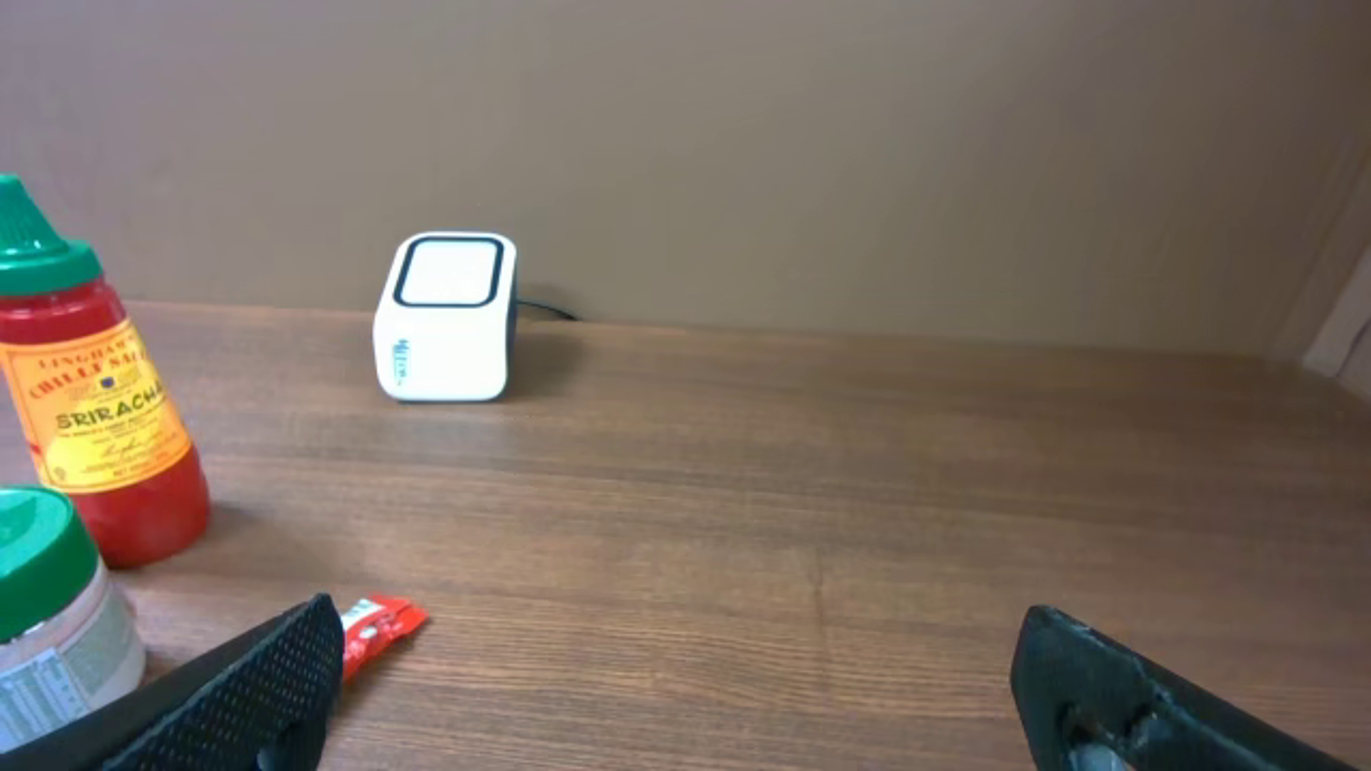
<question>Measured horizontally, which is nearer the left border of the photo: the barcode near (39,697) or the thin red packet near (382,617)?</question>
<answer>The barcode.</answer>
<question>If the arm must grab whichever item is horizontally nearer the left edge of the image, which does it take, the red sauce bottle near (112,448) or the white scanner?</question>
<answer>The red sauce bottle.</answer>
<question>Scanning the image like a line of Arabic text, which would you come to first, the barcode or the white scanner?</question>
<answer>The white scanner.</answer>
<question>Scanning the photo bottom row first and moving up, which gets encountered earlier, the red sauce bottle near (112,448) or the white scanner?</question>
<answer>The red sauce bottle.</answer>
